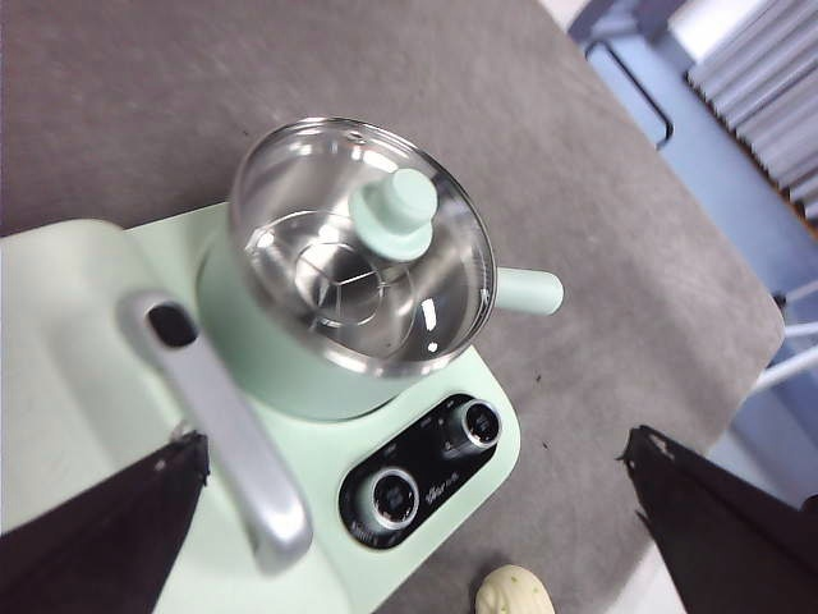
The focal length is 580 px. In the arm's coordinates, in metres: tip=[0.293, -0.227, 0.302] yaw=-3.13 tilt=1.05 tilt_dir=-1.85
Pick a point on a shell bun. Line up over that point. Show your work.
Shell bun: pixel (515, 591)
Where the gripper would land: (238, 594)
Offset right in the image ~ 0.202 m
Offset up in the image ~ 0.028 m
Image right, in the arm's axes = (cos(yaw), sin(yaw)) = (cos(-3.13), sin(-3.13)) = (-1.000, -0.012)
Image up, in the arm's axes = (-sin(yaw), cos(yaw)) = (0.012, -1.000)
Move = offset right * image right + offset up * image up = 0.202 * (-1.000, -0.012) + 0.028 * (0.012, -1.000) = (-0.202, -0.030) m
New position = tip + move = (0.293, -0.227) + (-0.202, -0.030) = (0.091, -0.257) m
Length of the move = sqrt((-0.202)**2 + (-0.030)**2) = 0.204 m
Lined up to begin with (within 0.02 m)? 0.204 >= 0.02, so no
